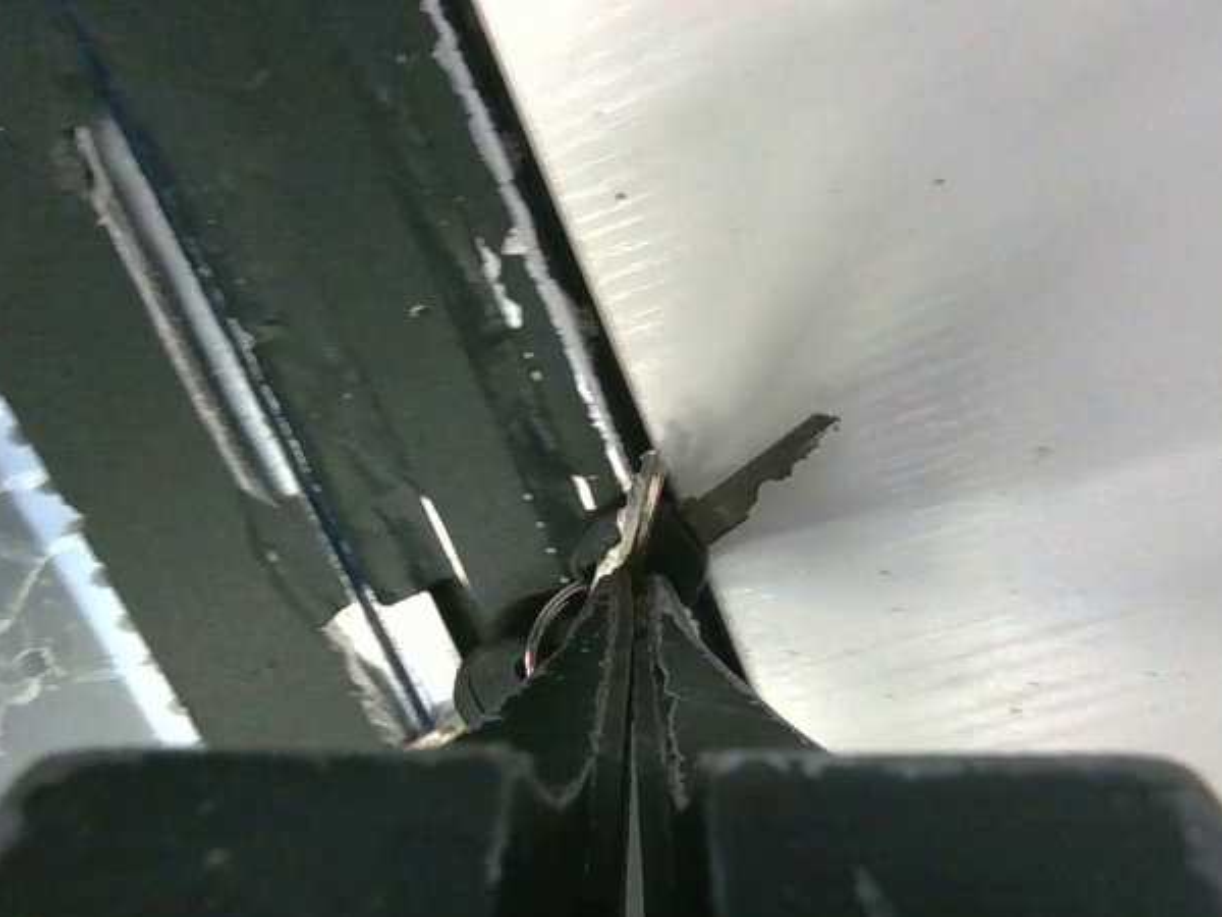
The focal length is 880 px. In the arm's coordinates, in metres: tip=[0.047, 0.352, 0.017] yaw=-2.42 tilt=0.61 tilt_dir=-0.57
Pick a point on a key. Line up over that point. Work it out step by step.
Key: pixel (760, 473)
Where the gripper would land: (644, 570)
Offset right in the picture ≈ 0.021 m
Offset up in the picture ≈ 0.019 m
Picture right, in the arm's axes = (cos(yaw), sin(yaw)) = (cos(-2.42), sin(-2.42)) = (-0.751, -0.661)
Picture up, in the arm's axes = (-sin(yaw), cos(yaw)) = (0.661, -0.751)
Move = offset right × picture right + offset up × picture up = 0.021 × (-0.751, -0.661) + 0.019 × (0.661, -0.751) = (-0.003, -0.028) m
Target = tip + move = (0.047, 0.352) + (-0.003, -0.028) = (0.044, 0.324) m
Length of the move = √((-0.003)² + (-0.028)²) = 0.028 m
Lined up to begin with (within 0.02 m)? 0.028 ≥ 0.02, so no
